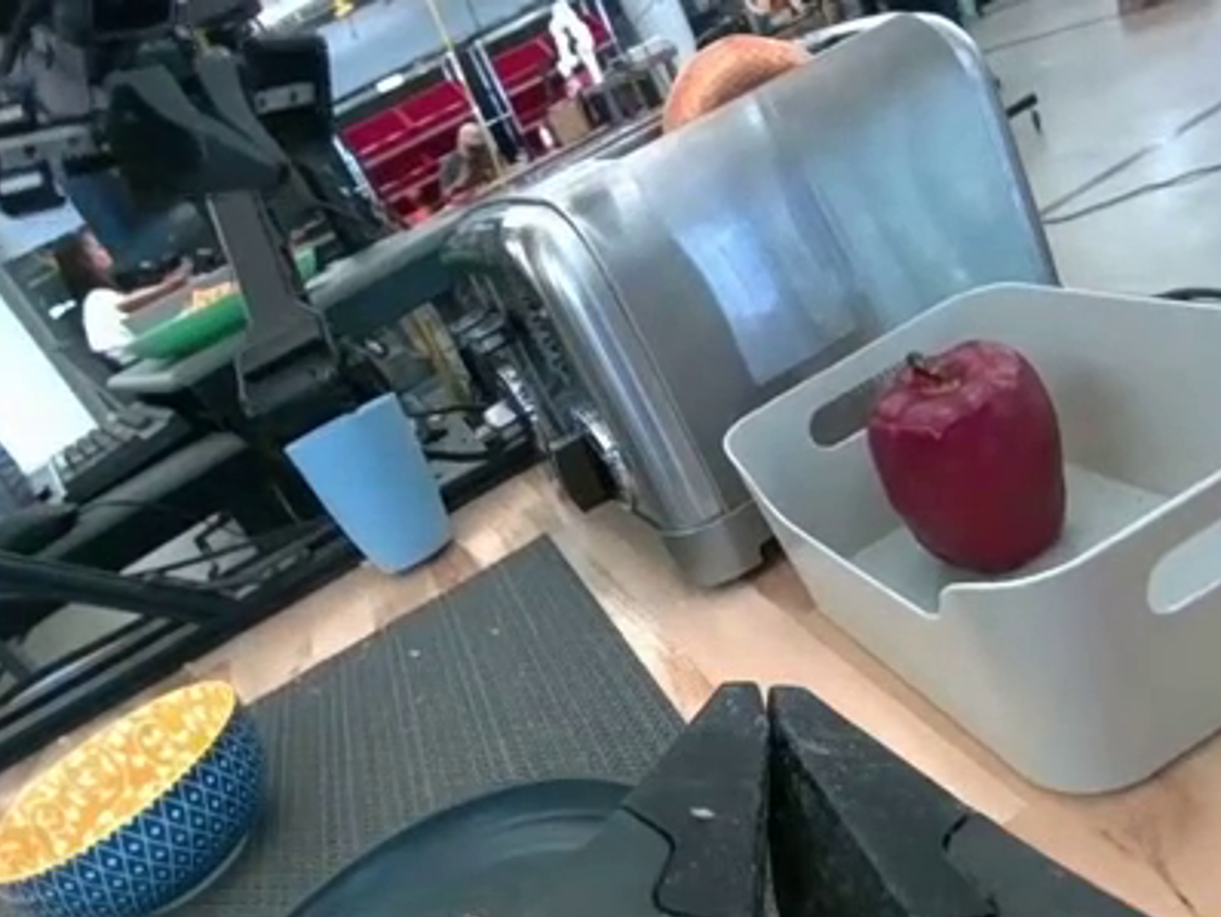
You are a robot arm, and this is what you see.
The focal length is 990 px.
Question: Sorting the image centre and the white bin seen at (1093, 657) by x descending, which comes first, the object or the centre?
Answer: the object

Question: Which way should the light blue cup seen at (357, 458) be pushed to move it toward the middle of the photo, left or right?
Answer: right

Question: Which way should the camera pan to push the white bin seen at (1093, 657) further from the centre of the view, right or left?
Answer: left

